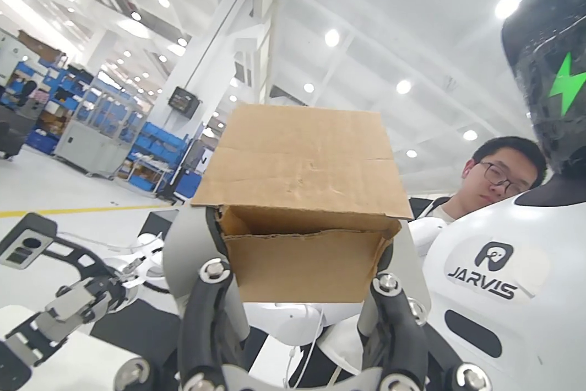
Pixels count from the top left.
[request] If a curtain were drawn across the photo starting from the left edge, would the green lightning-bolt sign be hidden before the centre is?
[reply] no
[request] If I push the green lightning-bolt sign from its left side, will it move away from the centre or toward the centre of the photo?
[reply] away from the centre
